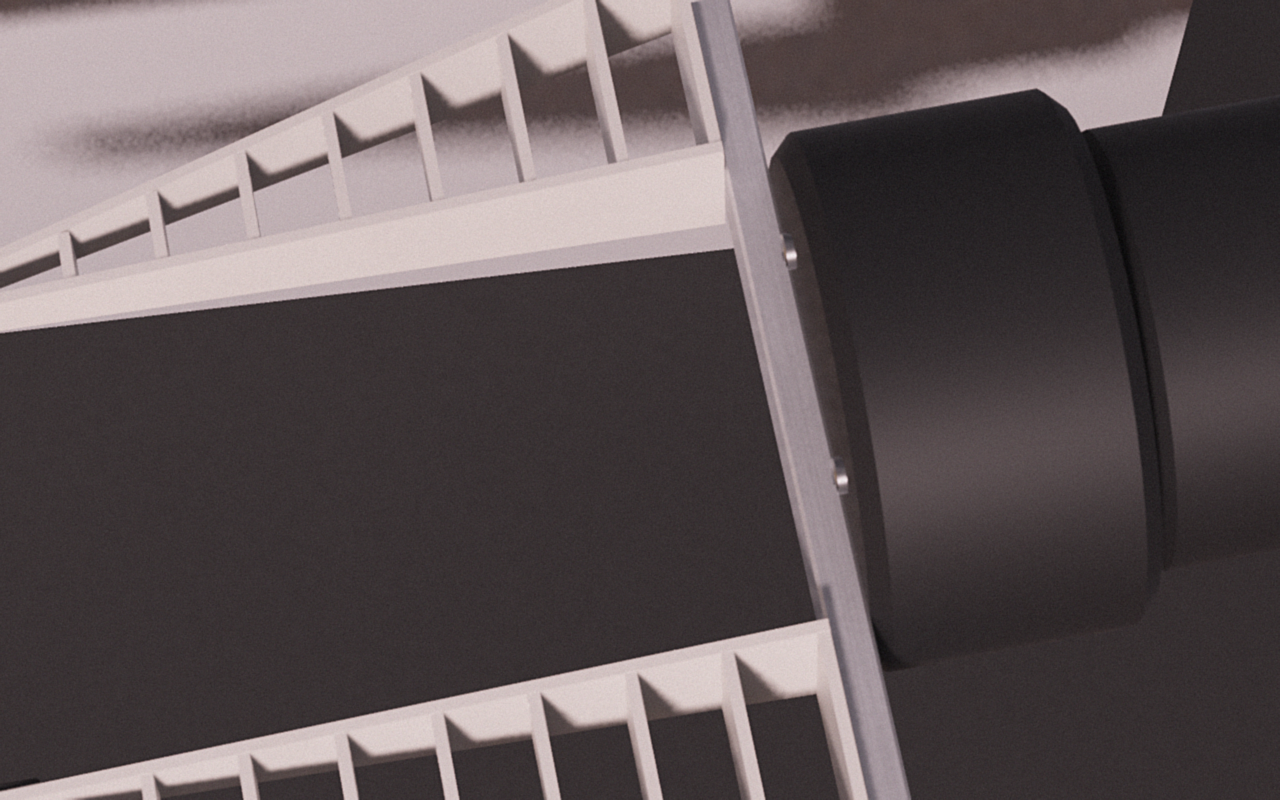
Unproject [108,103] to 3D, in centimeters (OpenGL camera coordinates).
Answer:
(-8.6, 4.8, -79.6)

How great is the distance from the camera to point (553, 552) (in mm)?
872

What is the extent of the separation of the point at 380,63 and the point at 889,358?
0.607 ft

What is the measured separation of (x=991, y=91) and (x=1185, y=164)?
0.19m

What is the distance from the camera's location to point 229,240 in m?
0.86

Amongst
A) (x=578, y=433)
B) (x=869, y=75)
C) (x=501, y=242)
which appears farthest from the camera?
(x=578, y=433)

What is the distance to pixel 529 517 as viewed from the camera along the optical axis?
874 millimetres

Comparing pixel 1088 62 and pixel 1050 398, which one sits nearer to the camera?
pixel 1050 398

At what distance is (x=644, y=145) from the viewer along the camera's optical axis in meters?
0.84

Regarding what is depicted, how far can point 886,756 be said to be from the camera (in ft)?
2.10

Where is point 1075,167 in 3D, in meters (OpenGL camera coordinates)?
(0.057, 0.030, -0.643)

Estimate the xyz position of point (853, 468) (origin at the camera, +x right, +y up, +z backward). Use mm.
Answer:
(28, -9, -635)

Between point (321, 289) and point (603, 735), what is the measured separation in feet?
0.32

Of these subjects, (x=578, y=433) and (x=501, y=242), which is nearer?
(x=501, y=242)

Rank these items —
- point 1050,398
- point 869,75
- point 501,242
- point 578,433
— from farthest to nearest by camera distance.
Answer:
1. point 578,433
2. point 869,75
3. point 501,242
4. point 1050,398

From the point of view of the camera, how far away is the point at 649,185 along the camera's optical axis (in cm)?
67.9

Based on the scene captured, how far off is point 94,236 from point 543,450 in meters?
0.21

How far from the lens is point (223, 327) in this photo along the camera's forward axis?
34.88 inches

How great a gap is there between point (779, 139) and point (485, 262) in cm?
6.7

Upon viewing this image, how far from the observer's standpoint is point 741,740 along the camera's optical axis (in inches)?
25.11

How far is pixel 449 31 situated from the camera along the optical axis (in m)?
0.79

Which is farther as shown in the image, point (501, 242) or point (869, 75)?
point (869, 75)
